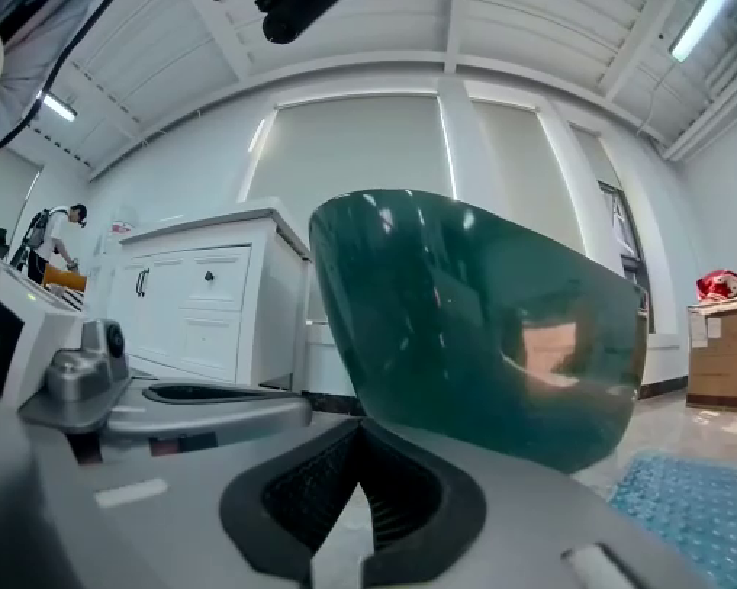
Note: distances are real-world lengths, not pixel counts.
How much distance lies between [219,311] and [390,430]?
28.62 inches

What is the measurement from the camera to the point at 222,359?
0.597 meters

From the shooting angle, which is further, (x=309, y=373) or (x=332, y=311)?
(x=309, y=373)

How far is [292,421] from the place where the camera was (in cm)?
10.6

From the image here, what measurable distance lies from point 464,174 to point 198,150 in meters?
2.595

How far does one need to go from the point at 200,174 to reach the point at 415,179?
1952 mm

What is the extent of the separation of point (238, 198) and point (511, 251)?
6.186 feet

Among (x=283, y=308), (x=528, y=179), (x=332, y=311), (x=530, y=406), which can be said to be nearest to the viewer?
(x=530, y=406)

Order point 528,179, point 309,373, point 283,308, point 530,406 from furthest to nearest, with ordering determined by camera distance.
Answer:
1. point 528,179
2. point 309,373
3. point 283,308
4. point 530,406

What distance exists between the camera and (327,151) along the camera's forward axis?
5.379 ft

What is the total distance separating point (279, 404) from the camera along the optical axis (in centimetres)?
10.5

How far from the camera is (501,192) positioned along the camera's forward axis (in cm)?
131.6

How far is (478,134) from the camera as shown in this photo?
1.411m

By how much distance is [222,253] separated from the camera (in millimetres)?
673

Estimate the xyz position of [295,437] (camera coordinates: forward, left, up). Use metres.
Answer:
(0.075, 0.030, -0.057)

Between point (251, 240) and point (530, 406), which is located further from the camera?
point (251, 240)

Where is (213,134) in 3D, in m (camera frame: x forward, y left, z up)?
(1.811, 1.633, 1.777)

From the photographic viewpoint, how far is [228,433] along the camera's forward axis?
7.9 centimetres

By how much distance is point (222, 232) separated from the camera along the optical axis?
692mm

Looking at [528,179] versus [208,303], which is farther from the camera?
[528,179]

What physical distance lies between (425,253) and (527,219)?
1.415 m

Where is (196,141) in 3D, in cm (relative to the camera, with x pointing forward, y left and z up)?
(182.8, 188.9, 177.0)

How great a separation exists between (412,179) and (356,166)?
0.441 metres
